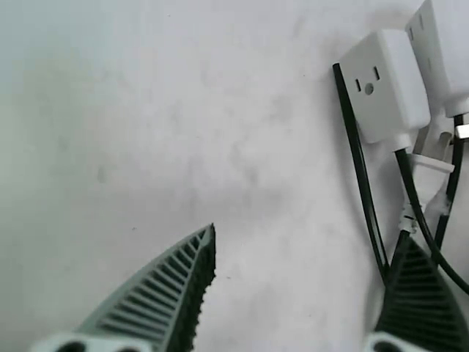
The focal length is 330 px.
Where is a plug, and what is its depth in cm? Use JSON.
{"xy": [385, 86], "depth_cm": 14.1}
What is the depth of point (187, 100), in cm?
16.6
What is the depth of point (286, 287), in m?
0.158
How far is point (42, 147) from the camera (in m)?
0.169
